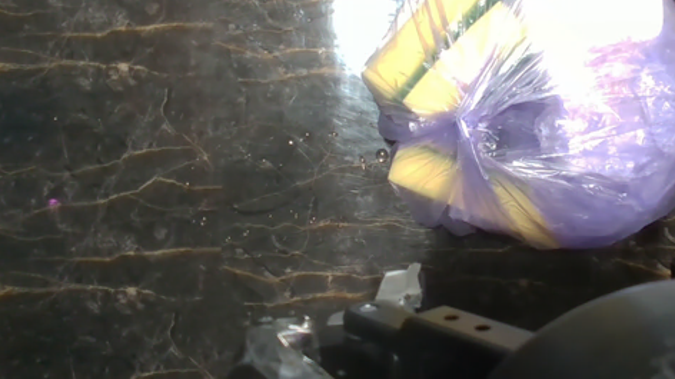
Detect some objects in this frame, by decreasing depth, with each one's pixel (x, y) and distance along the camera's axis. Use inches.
- yellow sponge: [424, 170], 13.2 in
- yellow sponge: [441, 90], 12.7 in
- yellow sponge: [528, 223], 12.7 in

